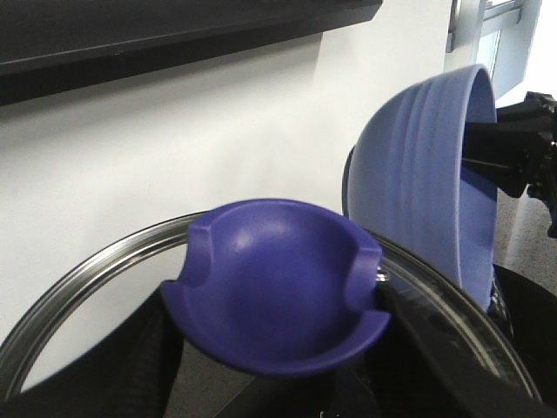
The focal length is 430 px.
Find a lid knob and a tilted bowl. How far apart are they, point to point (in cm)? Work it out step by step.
Lid knob: pixel (278, 292), depth ≈ 11.6 cm
Tilted bowl: pixel (418, 174), depth ≈ 21.5 cm
Difference in the image plane ≈ 7.8 cm
Depth difference = 21.5 − 11.6 = 9.9 cm
Total distance = √(difference in the image plane² + depth difference²) = √(7.8² + 9.9²) = 12.6 cm
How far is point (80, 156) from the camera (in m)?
0.331
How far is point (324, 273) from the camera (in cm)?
12.0
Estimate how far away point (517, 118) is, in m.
0.305
